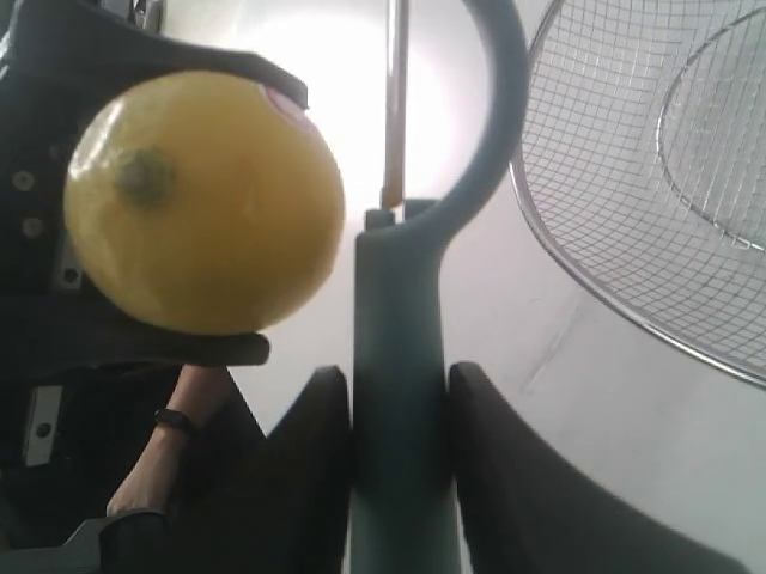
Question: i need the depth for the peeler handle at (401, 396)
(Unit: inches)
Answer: 4.1 in

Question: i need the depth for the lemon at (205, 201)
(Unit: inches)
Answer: 4.1 in

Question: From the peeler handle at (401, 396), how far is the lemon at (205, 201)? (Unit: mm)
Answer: 49 mm

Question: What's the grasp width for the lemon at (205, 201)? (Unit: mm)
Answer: 53 mm

